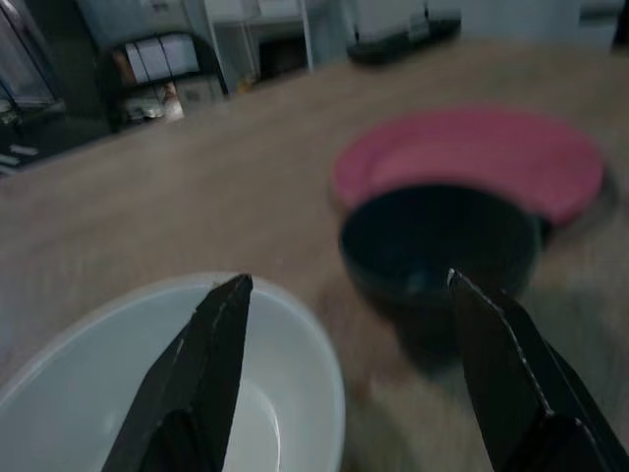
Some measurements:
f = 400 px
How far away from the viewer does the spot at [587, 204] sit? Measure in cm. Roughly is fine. About 27cm from the camera.
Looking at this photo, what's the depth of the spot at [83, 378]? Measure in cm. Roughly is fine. Maybe 20cm.
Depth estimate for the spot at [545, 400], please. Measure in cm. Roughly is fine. I'd estimate 6cm.
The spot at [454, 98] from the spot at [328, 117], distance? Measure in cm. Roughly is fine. Roughly 16cm.
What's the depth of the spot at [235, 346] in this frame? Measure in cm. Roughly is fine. Maybe 9cm.
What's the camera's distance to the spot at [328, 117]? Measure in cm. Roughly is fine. 52cm or so.
